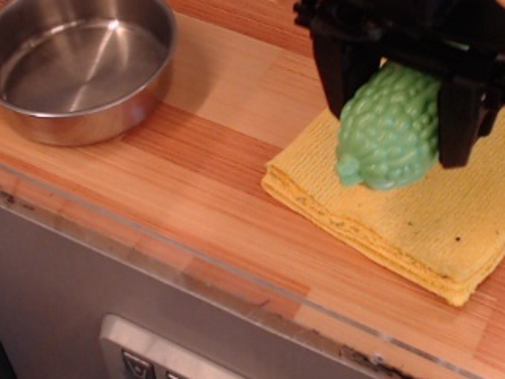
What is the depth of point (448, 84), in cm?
34.1
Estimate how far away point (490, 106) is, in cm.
34.7
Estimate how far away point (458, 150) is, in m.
0.361
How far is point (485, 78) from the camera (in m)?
0.335
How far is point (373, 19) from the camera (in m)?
0.370
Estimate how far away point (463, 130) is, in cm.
35.1
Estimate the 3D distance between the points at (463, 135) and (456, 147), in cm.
0.9
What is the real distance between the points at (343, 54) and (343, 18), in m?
0.014
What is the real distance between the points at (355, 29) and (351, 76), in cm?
2.4
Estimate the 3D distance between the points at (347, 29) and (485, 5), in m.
0.054
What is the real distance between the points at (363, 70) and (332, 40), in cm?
3.2
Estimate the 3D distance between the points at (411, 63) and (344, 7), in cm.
3.3
